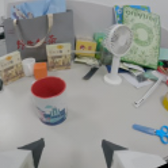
The small fan at (115, 52) and the white table at (0, 118) are 0.412 m apart.
In this image, the depth of the small fan at (115, 52) is roughly 0.366 m.
The distance between the camera and the scissors at (153, 132) comes out to 0.256 m.
